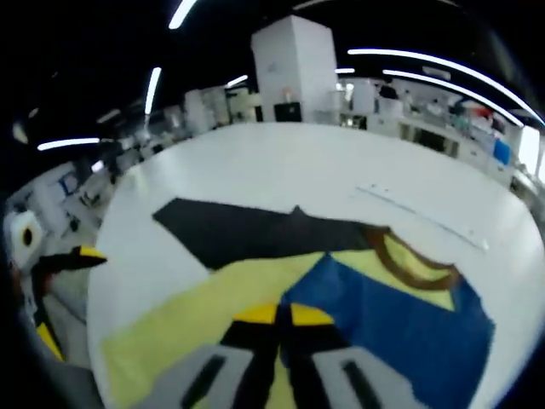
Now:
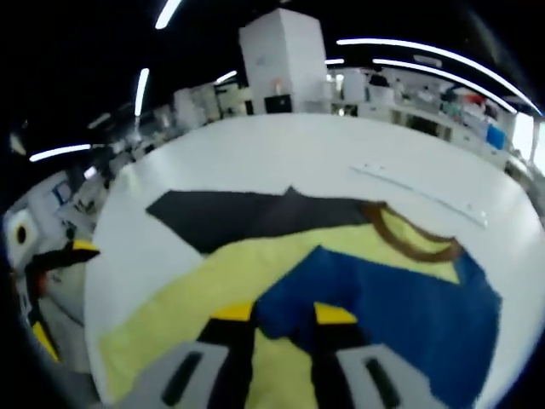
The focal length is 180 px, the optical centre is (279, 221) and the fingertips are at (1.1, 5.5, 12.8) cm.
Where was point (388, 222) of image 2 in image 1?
[390, 249]
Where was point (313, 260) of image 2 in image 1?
[316, 281]
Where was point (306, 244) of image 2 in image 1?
[309, 268]
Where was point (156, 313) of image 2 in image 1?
[161, 322]
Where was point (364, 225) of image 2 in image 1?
[367, 251]
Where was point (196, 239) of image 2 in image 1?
[201, 252]
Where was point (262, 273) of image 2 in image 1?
[266, 292]
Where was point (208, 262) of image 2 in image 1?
[214, 278]
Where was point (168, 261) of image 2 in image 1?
[174, 271]
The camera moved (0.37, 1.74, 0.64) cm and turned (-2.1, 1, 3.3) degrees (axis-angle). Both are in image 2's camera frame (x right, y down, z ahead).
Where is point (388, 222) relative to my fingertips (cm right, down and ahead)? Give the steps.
Match in image 1: (390, 249)
Lens distortion: too large to triangulate
Depth ≈ 19.4 cm
Right of the camera ≈ 13.6 cm
Down from the camera ≈ 0.2 cm
Offset = (right, down, depth) − fingertips = (13.6, 0.2, 19.4) − (1.1, 5.5, 12.8) = (12.5, -5.3, 6.6) cm
Between the fingers? no
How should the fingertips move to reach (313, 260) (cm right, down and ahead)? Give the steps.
Match in image 1: (316, 281)
Lens distortion: too large to triangulate
Depth ≈ 17.2 cm
Right of the camera ≈ 3.4 cm
Down from the camera ≈ 3.8 cm
Offset = (right, down, depth) − fingertips = (3.4, 3.8, 17.2) − (1.1, 5.5, 12.8) = (2.3, -1.7, 4.4) cm
Between the fingers? no
